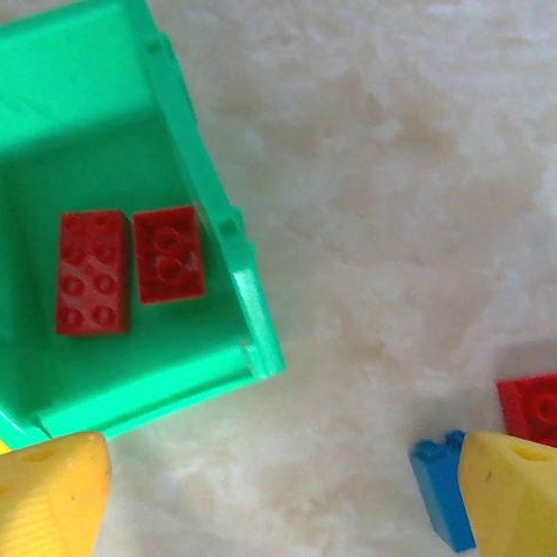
<question>Which way do you tap the blue lego at pixel (434, 458), right or left in this view, to close the gap between it and the red lego at pixel (93, 304)? Format: JSON</question>
<answer>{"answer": "left"}</answer>
<question>To touch the red lego at pixel (93, 304) and then the blue lego at pixel (434, 458), should the gripper travel to the left or right? Format: JSON</question>
<answer>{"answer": "right"}</answer>
